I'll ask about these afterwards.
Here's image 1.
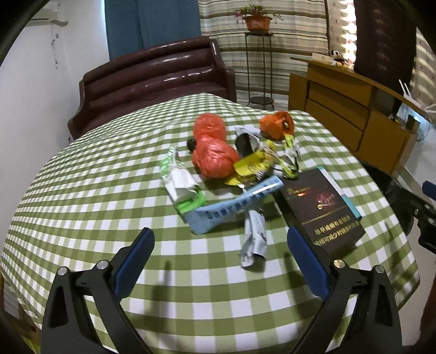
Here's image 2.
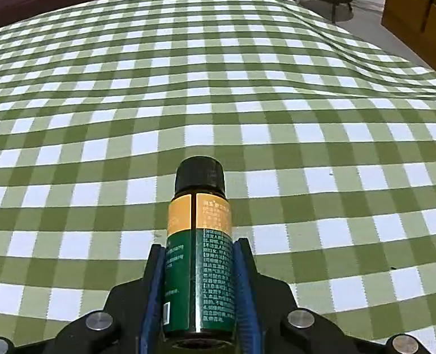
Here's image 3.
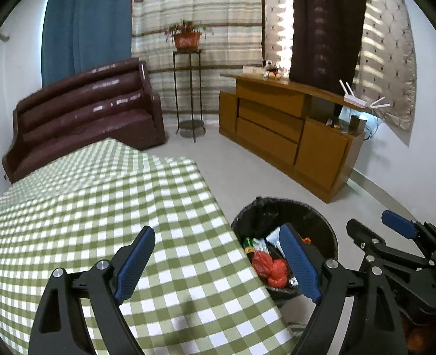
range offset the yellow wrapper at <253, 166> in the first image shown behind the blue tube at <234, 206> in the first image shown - 1 inch
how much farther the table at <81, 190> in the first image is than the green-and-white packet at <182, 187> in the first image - 2 inches
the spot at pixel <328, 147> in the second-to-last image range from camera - 7 inches
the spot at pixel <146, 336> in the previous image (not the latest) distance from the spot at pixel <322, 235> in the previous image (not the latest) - 4 inches
